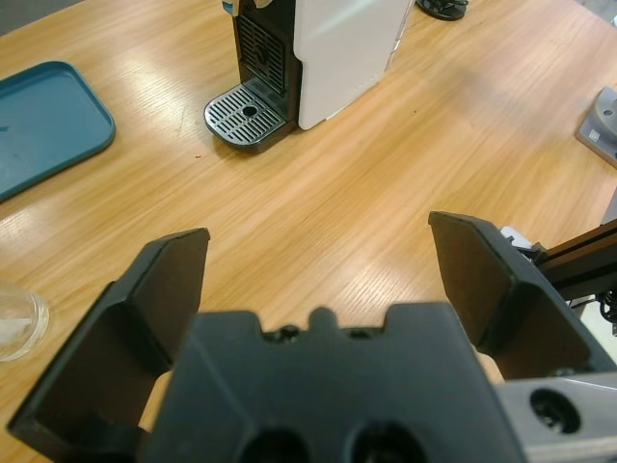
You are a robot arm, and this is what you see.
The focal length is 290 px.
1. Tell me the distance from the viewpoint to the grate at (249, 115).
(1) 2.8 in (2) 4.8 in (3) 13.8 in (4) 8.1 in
3
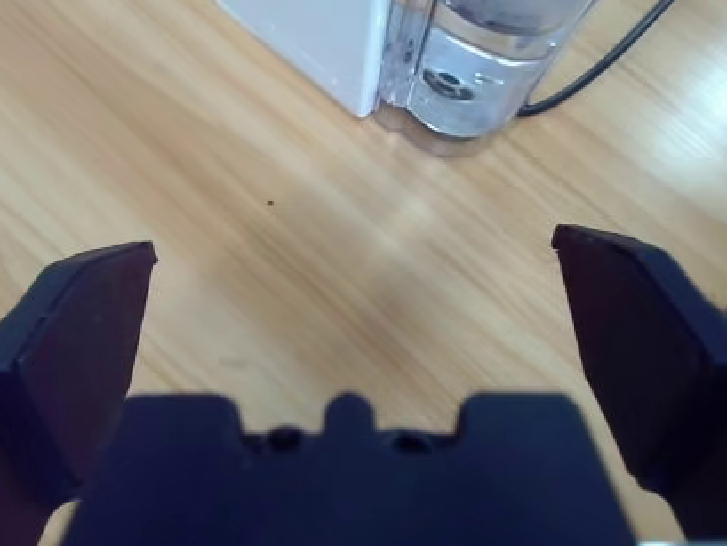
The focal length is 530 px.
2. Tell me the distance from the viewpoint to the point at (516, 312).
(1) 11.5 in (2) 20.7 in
1
